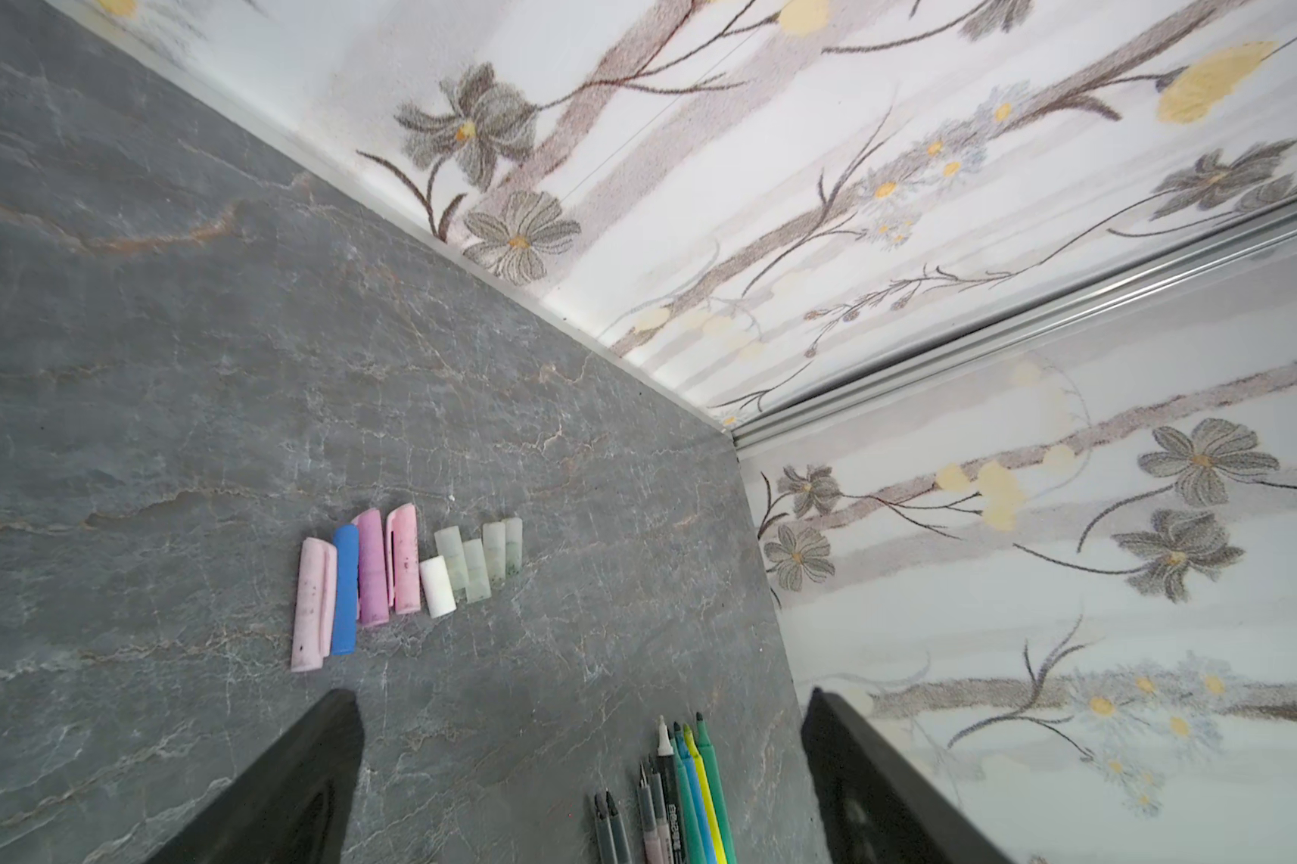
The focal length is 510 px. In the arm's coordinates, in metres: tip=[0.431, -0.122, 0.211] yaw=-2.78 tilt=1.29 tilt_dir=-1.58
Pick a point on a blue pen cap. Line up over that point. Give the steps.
Blue pen cap: pixel (346, 539)
Going straight down, the gripper lands at: (175, 781)
Offset right in the image ≈ 0.031 m
Offset up in the image ≈ 0.097 m
Image right, in the arm's axes = (cos(yaw), sin(yaw)) = (cos(-2.78), sin(-2.78)) = (-0.935, -0.354)
Image up, in the arm's axes = (-sin(yaw), cos(yaw)) = (0.354, -0.935)
Move = offset right × image right + offset up × image up = 0.031 × (-0.935, -0.354) + 0.097 × (0.354, -0.935) = (0.005, -0.102) m
Target = tip + move = (0.431, -0.122) + (0.005, -0.102) = (0.436, -0.224) m
Distance to move = √(0.005² + (-0.102)²) = 0.102 m
Lined up to begin with (within 0.02 m)? 0.102 ≥ 0.02, so no
